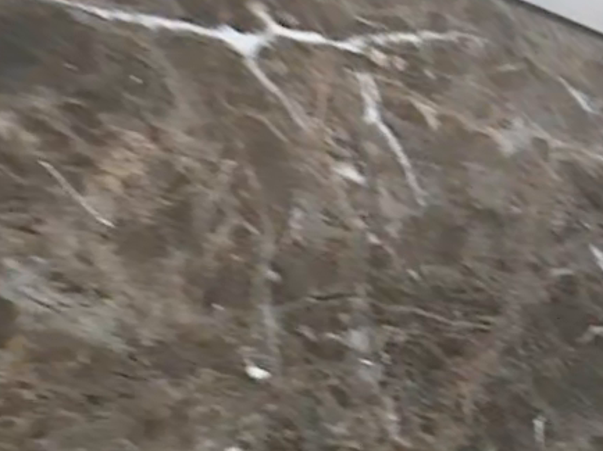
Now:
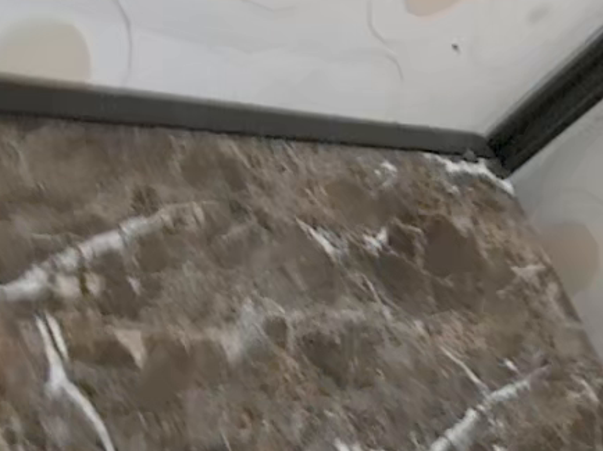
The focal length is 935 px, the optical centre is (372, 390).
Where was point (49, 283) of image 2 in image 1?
[366, 50]
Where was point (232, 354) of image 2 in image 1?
[505, 150]
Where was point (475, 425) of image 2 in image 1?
out of view
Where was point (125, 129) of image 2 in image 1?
out of view
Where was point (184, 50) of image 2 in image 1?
out of view
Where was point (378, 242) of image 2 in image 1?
out of view
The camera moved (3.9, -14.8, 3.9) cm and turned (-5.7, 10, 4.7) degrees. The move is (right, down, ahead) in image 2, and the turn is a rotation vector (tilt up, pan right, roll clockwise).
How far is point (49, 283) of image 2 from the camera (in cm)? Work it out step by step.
In image 1: (366, 50)
Lens distortion: small, but non-square pixels can throw off triangulation
Depth by eye ≈ 37.7 cm
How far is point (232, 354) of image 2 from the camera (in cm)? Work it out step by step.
In image 1: (505, 150)
Lens distortion: small, but non-square pixels can throw off triangulation
Depth by eye ≈ 43.0 cm
